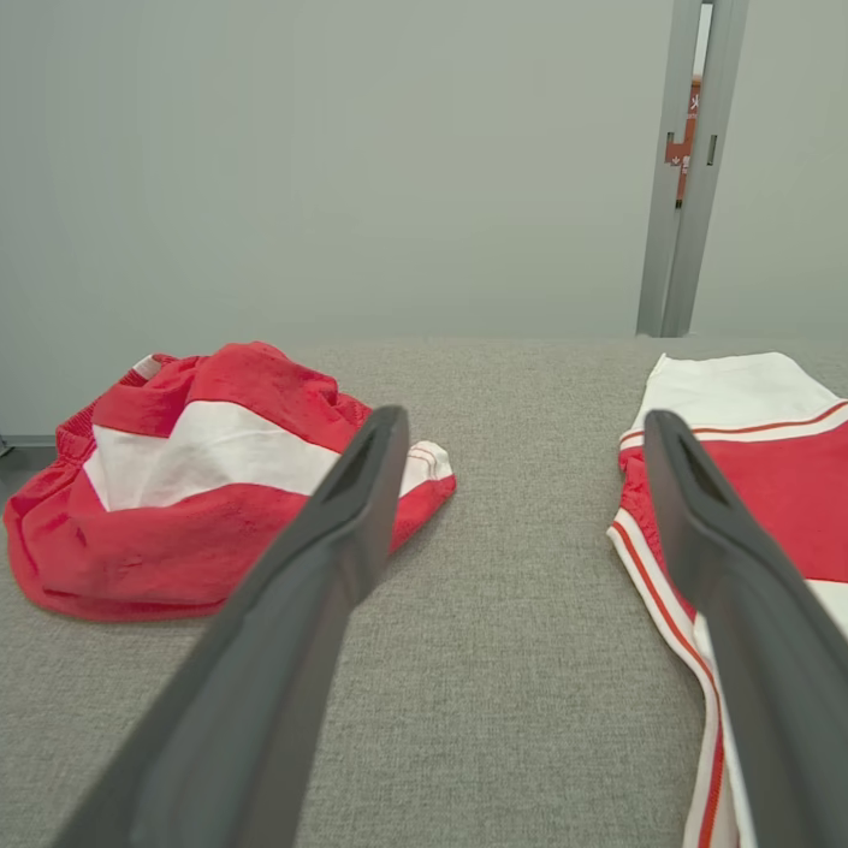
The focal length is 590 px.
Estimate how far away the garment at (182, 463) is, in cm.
25.4
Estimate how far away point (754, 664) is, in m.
0.065
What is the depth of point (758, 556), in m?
0.074
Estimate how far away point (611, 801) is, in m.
0.189
